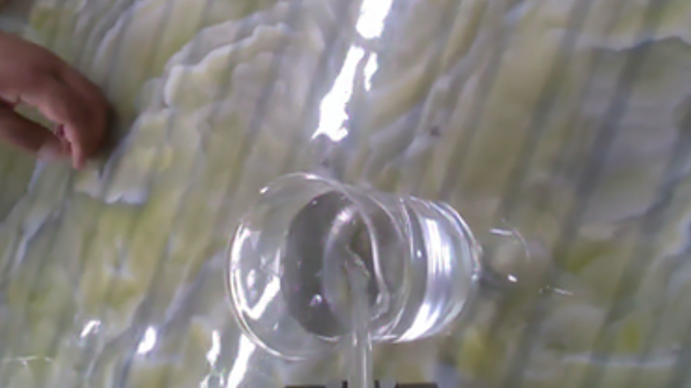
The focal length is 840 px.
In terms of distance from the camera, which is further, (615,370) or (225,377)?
(225,377)

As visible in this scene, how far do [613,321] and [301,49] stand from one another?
27.6cm

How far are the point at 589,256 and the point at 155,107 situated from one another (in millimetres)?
356

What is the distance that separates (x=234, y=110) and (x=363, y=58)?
0.112m

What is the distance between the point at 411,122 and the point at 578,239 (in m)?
0.129

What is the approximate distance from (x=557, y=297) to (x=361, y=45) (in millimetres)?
209

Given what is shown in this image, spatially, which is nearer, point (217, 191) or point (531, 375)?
point (531, 375)

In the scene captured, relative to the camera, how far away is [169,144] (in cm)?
64.5

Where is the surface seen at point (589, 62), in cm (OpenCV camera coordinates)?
(13.8, -7.4, 47.1)

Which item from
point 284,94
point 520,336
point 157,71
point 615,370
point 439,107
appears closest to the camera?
point 615,370

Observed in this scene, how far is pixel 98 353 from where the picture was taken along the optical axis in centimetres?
66.5

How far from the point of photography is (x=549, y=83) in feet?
1.582

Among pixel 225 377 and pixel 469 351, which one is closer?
pixel 469 351

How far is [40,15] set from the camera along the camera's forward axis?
742mm

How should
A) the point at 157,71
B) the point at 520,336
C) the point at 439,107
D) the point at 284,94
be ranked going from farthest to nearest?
1. the point at 157,71
2. the point at 284,94
3. the point at 439,107
4. the point at 520,336

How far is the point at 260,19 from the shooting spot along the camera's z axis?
606 mm

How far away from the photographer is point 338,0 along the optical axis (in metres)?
0.569

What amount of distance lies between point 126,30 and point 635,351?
458 mm

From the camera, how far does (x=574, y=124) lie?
47.3cm

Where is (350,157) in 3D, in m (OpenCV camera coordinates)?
(0.003, -0.024, 0.553)

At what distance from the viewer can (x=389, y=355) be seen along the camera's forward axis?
524mm

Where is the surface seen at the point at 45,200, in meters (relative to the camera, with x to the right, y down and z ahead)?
(-0.249, 0.005, 0.714)

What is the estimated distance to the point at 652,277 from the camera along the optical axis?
1.453 ft
